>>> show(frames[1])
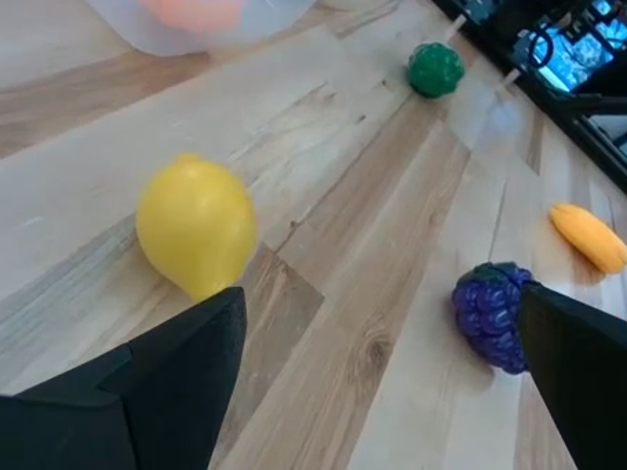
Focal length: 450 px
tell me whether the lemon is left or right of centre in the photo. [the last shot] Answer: Left.
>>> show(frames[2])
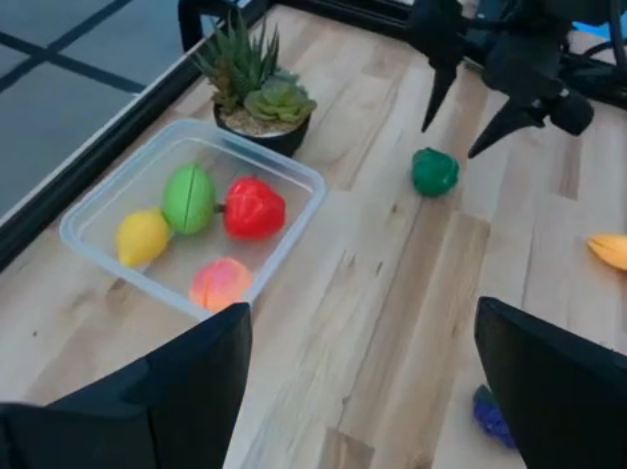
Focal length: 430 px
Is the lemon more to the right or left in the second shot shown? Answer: Left.
